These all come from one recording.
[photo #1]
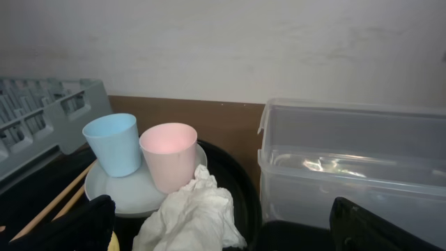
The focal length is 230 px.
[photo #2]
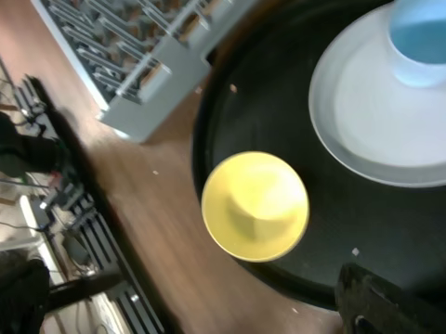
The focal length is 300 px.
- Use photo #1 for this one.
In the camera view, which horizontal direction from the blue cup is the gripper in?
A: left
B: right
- B
